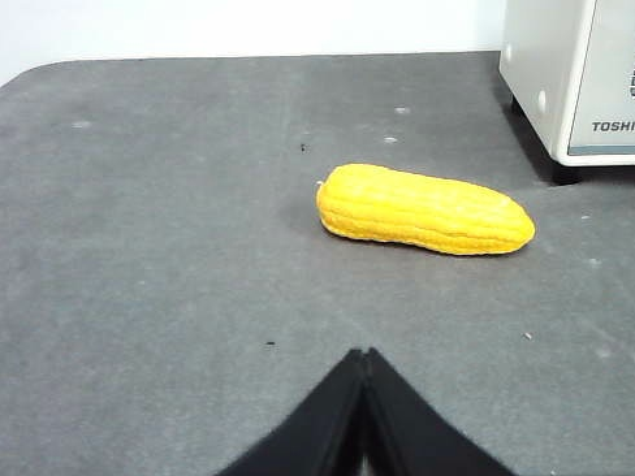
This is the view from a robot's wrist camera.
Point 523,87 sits 478 mm from the camera.
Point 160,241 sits 394 mm from the camera.
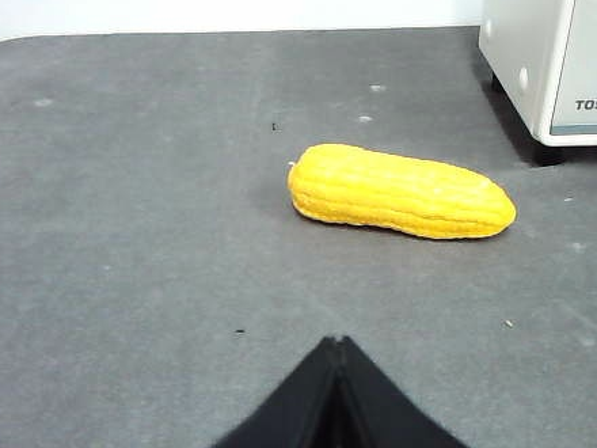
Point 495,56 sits 507 mm from the camera.
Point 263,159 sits 459 mm from the camera.
